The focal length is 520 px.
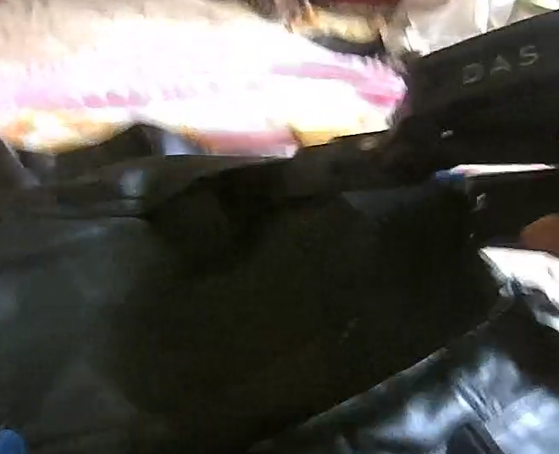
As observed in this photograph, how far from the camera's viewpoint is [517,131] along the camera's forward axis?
132mm

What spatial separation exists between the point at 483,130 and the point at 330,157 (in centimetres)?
6.2

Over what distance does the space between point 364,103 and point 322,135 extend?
0.194 meters

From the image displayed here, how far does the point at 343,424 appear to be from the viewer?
0.690 feet

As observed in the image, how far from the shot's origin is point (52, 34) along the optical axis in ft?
2.926

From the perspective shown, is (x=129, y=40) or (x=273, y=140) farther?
(x=129, y=40)

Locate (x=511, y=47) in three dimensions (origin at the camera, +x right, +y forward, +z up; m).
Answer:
(0.057, 0.115, 0.045)

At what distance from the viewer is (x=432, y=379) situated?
0.244 m

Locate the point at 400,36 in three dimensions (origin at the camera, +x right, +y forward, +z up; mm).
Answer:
(422, 1695, 661)

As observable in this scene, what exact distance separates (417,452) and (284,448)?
5.8 cm

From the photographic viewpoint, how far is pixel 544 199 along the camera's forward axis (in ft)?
0.561

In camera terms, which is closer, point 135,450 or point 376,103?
point 135,450

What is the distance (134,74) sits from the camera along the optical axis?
2.005 feet

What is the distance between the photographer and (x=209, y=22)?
1.075 meters

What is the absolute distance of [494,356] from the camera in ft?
0.870

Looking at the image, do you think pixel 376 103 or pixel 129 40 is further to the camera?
pixel 129 40

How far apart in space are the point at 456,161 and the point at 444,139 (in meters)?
0.011

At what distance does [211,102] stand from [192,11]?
740 millimetres

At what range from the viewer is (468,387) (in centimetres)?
24.3

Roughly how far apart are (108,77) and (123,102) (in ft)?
0.321

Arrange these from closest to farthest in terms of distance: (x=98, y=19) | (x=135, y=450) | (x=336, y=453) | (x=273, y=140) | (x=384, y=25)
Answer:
(x=135, y=450) < (x=336, y=453) < (x=273, y=140) < (x=98, y=19) < (x=384, y=25)

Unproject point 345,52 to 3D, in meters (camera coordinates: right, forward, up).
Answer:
(0.227, 1.691, 0.592)

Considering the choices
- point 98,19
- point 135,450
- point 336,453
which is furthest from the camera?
point 98,19
